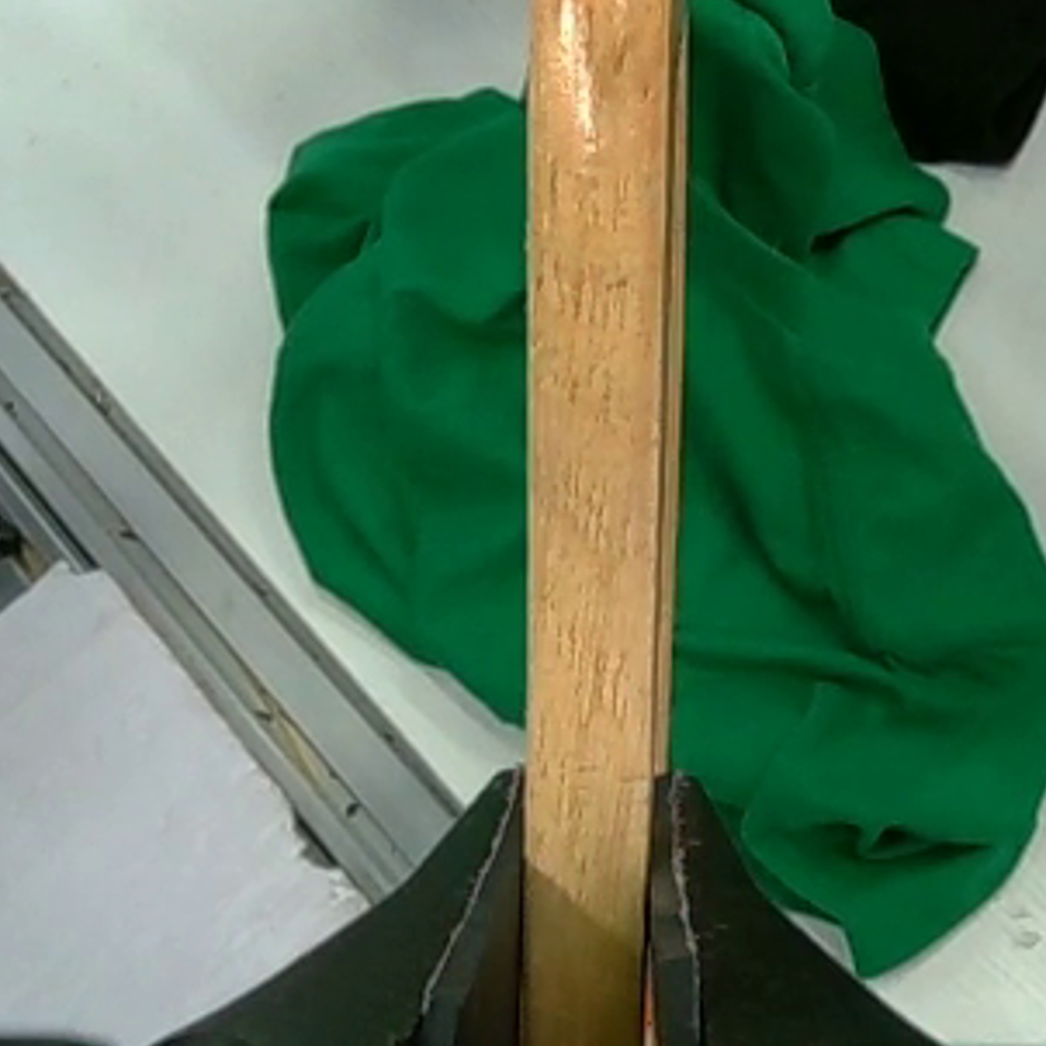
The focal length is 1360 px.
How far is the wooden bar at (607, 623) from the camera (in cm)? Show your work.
Real size ≈ 1.1 cm
Opposite edges: (531, 622), (669, 624)
Apparent size = √((669 − 531)² + (624 − 622)²) = 138 px
Depth = focal length × real size / apparent size = 1360 × 1.1 / 138 = 10.8 cm
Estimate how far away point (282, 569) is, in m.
0.503
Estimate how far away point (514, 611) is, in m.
0.445
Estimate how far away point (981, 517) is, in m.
0.421
